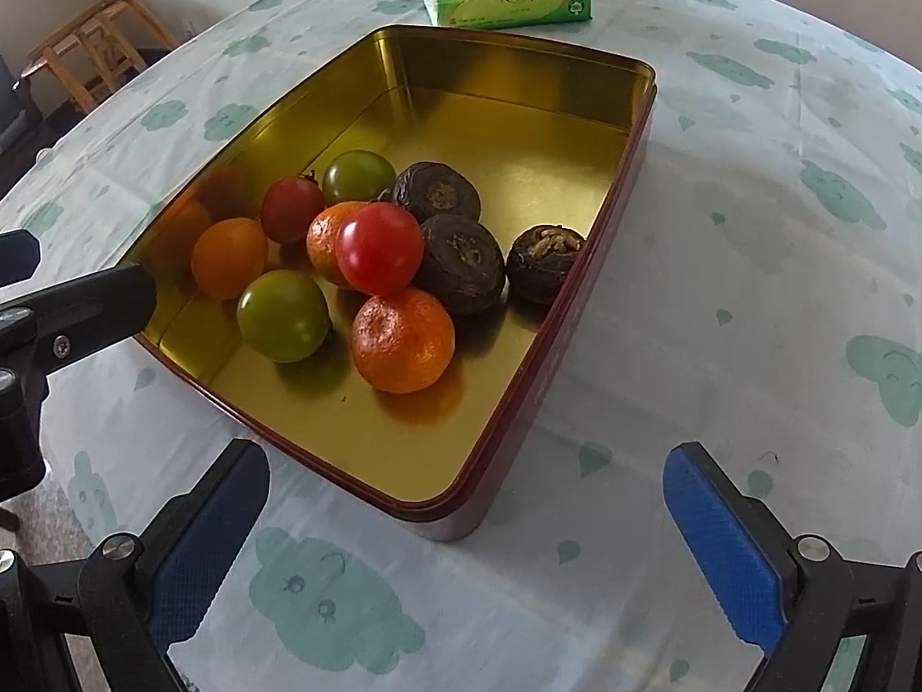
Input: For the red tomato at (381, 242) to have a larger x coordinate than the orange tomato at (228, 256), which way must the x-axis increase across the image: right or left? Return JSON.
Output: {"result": "right"}
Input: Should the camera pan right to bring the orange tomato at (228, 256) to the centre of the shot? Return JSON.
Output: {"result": "no"}
